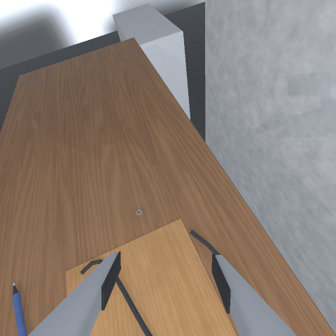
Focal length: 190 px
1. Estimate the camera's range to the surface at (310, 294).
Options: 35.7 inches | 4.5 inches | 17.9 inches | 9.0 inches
35.7 inches
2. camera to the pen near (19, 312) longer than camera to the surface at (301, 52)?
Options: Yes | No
No
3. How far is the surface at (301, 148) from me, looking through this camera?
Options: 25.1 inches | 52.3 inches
25.1 inches
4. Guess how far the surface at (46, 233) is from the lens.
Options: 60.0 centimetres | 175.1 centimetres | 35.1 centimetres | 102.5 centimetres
35.1 centimetres
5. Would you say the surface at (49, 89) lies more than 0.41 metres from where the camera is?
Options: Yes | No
Yes
